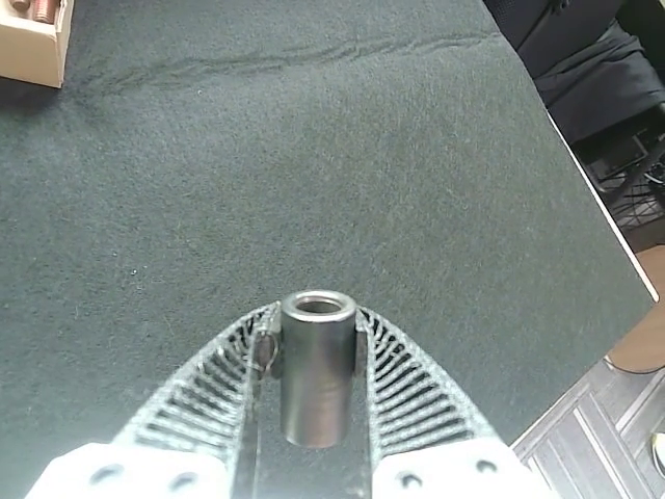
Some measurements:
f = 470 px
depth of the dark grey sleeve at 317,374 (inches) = 5
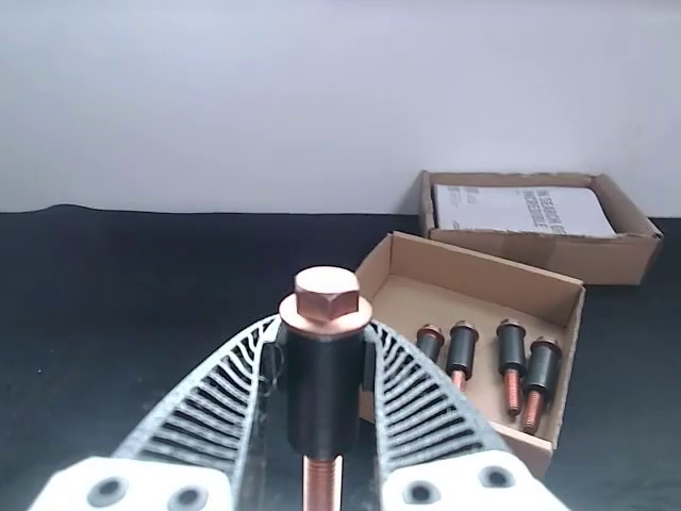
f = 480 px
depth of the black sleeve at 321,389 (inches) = 5
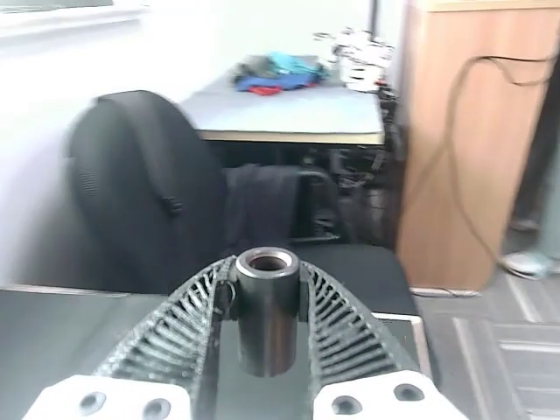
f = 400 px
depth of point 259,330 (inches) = 5
